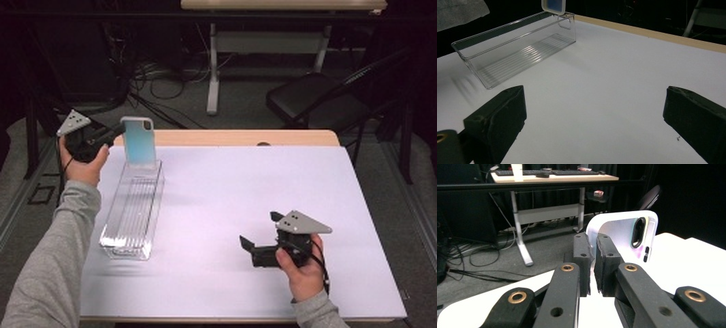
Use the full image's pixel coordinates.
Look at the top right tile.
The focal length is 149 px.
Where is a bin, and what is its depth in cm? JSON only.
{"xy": [519, 51], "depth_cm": 39.2}
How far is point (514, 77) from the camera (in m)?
0.311
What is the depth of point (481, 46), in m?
0.315
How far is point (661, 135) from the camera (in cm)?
19.1
